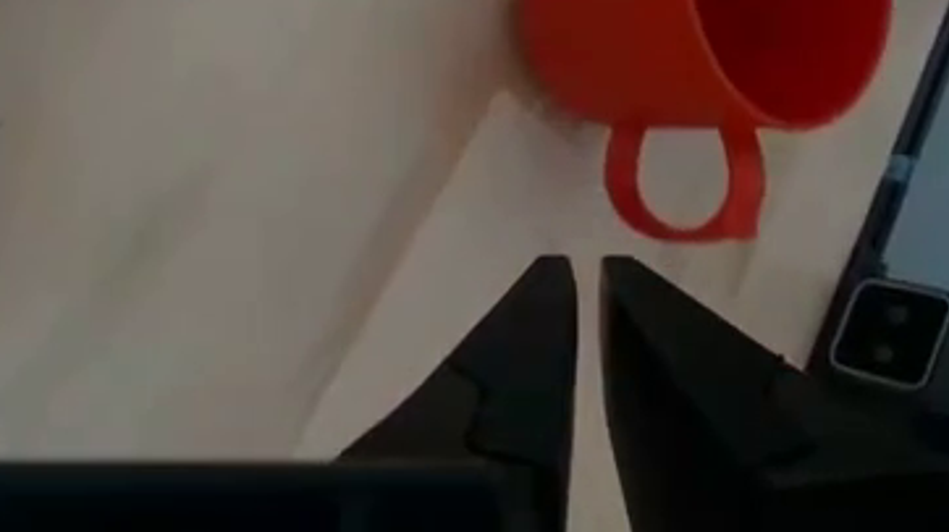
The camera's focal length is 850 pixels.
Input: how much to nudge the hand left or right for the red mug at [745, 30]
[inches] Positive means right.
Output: 2.7
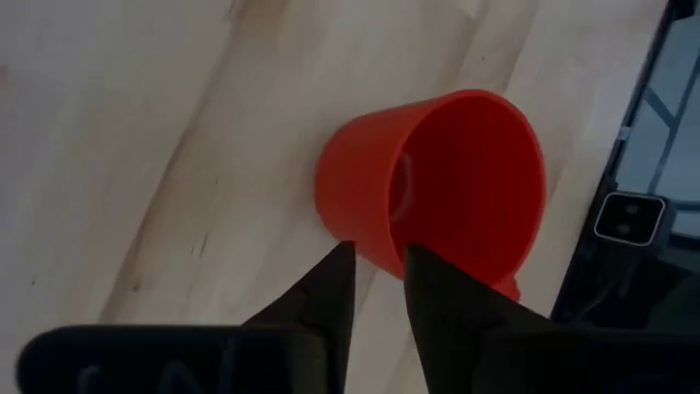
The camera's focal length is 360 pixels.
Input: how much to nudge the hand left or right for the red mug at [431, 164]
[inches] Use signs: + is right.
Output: 1.5
